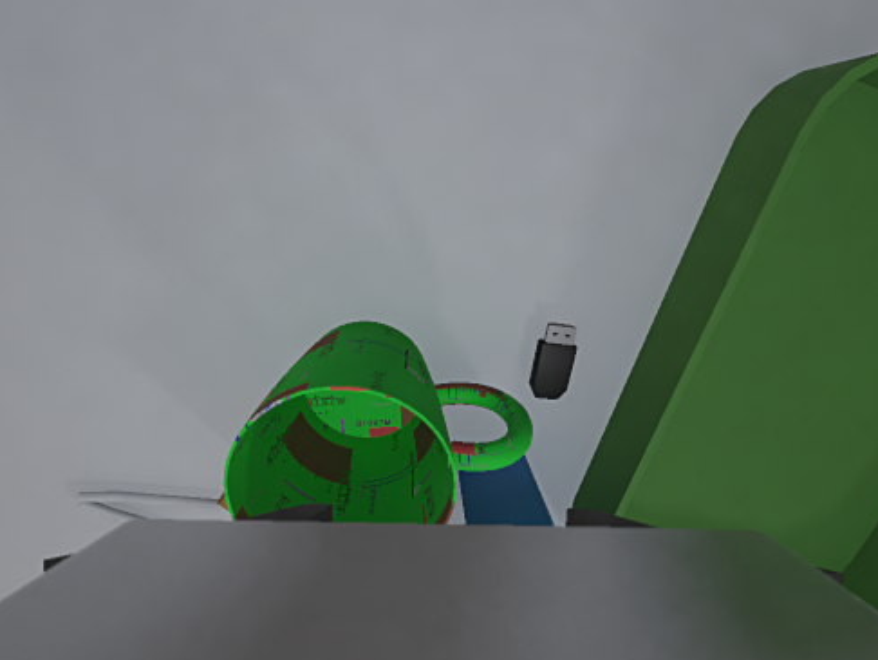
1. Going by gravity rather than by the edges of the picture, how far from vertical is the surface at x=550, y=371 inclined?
approx. 90 degrees
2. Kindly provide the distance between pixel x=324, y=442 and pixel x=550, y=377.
approx. 11.2 centimeters
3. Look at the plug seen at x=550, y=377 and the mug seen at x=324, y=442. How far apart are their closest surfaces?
approx. 2.7 centimeters
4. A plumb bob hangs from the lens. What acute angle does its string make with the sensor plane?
approx. 72 degrees
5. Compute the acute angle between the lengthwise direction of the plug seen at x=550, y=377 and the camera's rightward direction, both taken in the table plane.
approx. 82 degrees
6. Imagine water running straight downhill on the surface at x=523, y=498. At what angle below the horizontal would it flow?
approx. 90 degrees
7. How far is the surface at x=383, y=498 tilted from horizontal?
approx. 86 degrees
